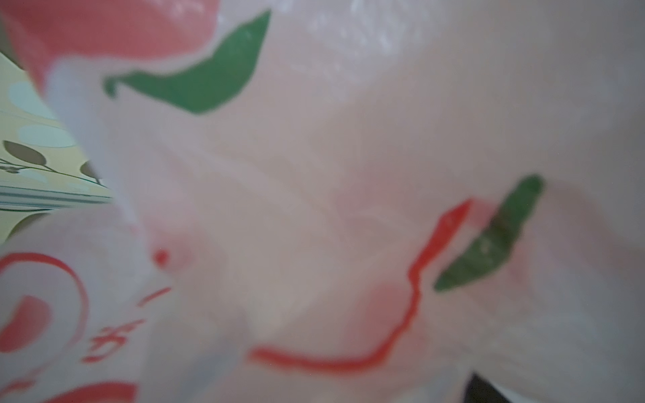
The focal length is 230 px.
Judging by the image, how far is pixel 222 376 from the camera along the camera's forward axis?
0.07m

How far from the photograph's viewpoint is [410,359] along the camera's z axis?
0.10 metres

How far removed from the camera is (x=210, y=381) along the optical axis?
0.06m

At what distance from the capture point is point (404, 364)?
0.09 metres

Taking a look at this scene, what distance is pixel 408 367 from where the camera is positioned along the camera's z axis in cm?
9.7

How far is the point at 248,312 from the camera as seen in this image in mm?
116

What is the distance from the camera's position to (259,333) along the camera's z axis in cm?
10.6
